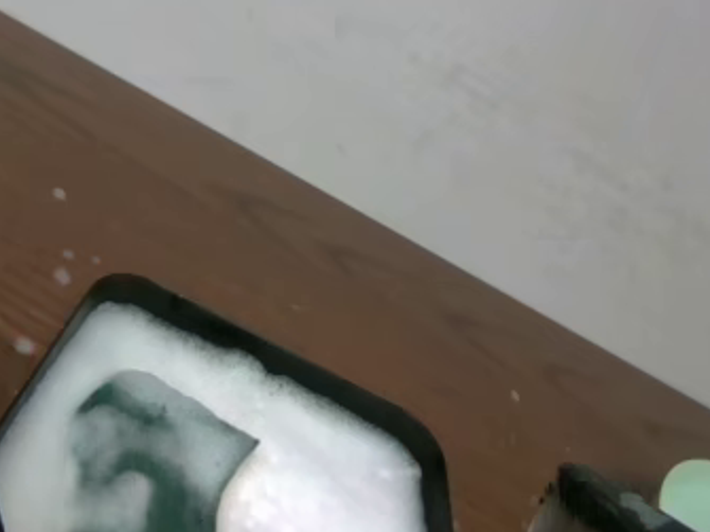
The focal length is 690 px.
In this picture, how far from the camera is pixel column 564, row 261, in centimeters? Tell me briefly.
The camera depth at pixel column 564, row 261 is 64.9 cm.
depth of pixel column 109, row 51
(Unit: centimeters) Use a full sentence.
The distance from the camera to pixel column 109, row 51 is 55.3 cm.
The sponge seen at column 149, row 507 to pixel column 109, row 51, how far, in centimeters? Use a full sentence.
From the sponge seen at column 149, row 507 to pixel column 109, row 51 it is 43.5 cm.
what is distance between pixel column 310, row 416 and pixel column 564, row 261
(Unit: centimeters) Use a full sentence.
Pixel column 564, row 261 lies at a distance from pixel column 310, row 416 of about 39.1 cm.
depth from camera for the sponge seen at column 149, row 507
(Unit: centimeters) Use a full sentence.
The z-distance from the camera to the sponge seen at column 149, row 507 is 23.5 cm.
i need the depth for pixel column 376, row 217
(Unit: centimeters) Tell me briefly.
Pixel column 376, row 217 sits 62.7 cm from the camera.
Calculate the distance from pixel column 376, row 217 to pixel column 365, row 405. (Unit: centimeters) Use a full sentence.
The distance separating pixel column 376, row 217 and pixel column 365, row 405 is roughly 30.6 cm.
